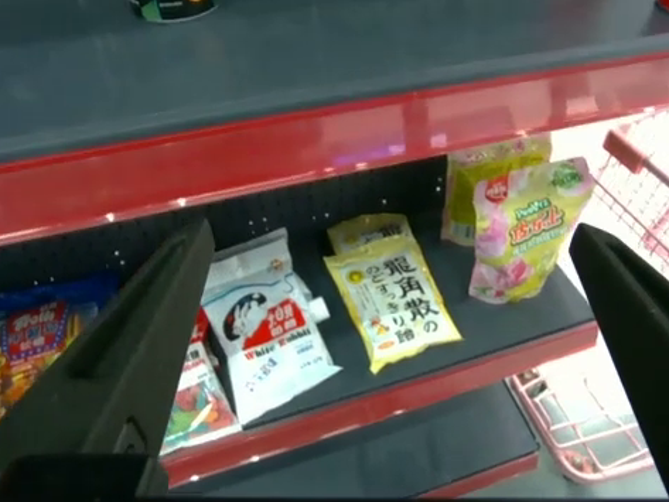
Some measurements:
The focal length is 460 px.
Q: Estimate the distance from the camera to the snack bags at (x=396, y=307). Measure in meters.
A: 0.618 m.
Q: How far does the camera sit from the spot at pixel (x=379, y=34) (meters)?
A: 0.301 m.
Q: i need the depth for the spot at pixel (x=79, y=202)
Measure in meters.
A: 0.250 m.
